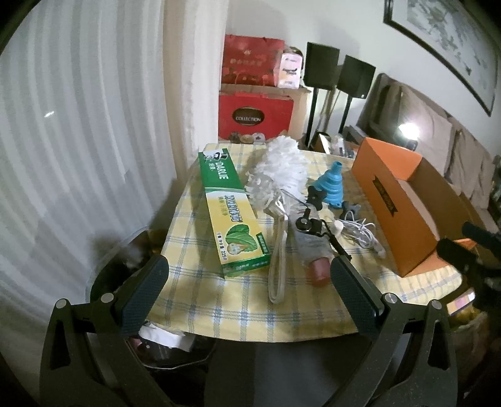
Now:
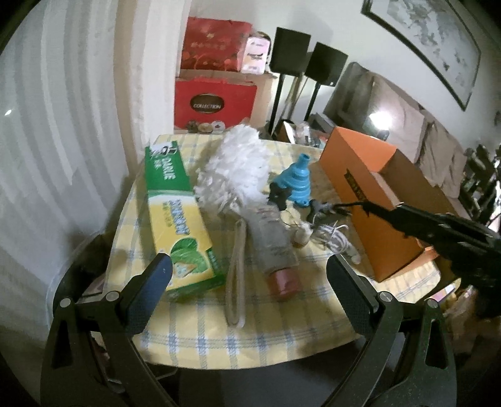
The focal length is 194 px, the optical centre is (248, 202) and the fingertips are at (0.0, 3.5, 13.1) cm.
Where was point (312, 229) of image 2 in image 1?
[343, 226]
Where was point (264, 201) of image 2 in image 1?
[303, 201]
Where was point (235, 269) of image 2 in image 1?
[278, 255]
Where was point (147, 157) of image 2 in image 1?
[202, 160]
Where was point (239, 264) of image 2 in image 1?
[281, 251]
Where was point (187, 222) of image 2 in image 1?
[240, 212]
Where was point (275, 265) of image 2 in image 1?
[312, 255]
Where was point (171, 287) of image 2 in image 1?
[225, 261]
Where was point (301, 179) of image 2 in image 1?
[334, 183]
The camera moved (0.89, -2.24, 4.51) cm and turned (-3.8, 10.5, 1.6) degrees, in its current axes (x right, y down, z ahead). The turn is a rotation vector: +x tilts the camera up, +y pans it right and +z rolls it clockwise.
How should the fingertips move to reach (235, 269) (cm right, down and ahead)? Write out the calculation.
In image 1: (278, 255)
Lens distortion: small
Corrected for the turn = (278, 255) rotated by (3.8, -10.5, -1.6) degrees = (243, 240)
Shift in y = 240 - 269 = -29 px
Pixels from centre = 240 - 202 = 38 px
Depth = (focal length × move down - pixels from centre × move ahead) / shift = (194 × (-2.24) - 38 × 4.51) / (-29) = (-434.56 - 171.38) / (-29) = -605.94 / (-29) = 20.9 cm
Right of the camera ≈ -1.5 cm
Down from the camera ≈ 7.6 cm
From the fingertips = (right, down, depth) - fingertips = (-1.5, 7.6, 20.9) - (0.0, 3.5, 13.1) = (-1.5, 4.1, 7.8) cm
Would the fingertips close on that exact spot? no
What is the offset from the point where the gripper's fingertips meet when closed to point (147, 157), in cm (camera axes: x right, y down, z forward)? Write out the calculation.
In image 1: (202, 160)
Lens distortion: too large to triangulate
Estimated depth ≈ 25.4 cm
Right of the camera ≈ -14.9 cm
Down from the camera ≈ -6.7 cm
From the fingertips = (right, down, depth) - fingertips = (-14.9, -6.7, 25.4) - (0.0, 3.5, 13.1) = (-14.9, -10.2, 12.3) cm
Would the fingertips close on that exact spot? no
